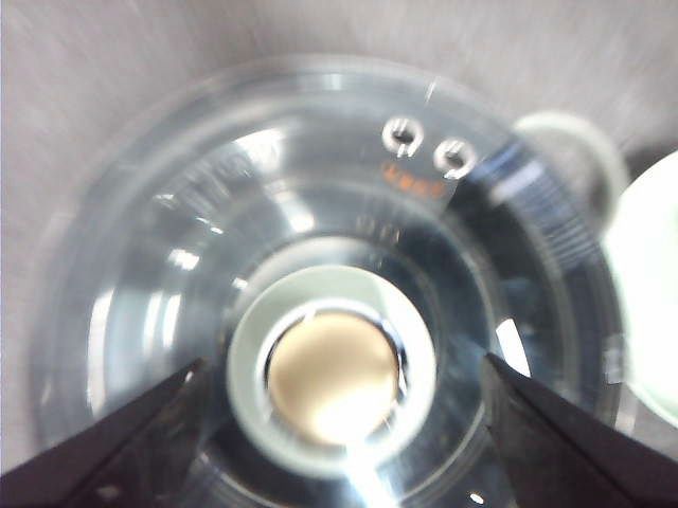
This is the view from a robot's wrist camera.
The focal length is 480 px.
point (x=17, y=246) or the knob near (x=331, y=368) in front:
The knob near (x=331, y=368)
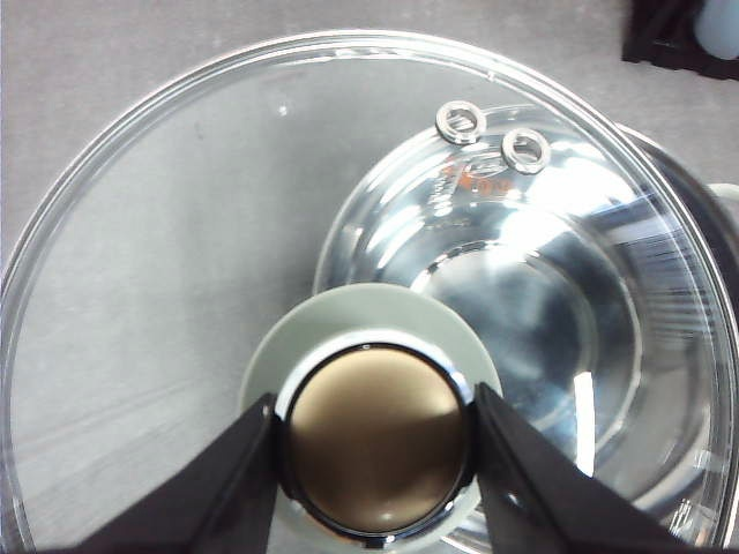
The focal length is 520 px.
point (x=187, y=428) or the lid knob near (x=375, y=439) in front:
The lid knob near (x=375, y=439)
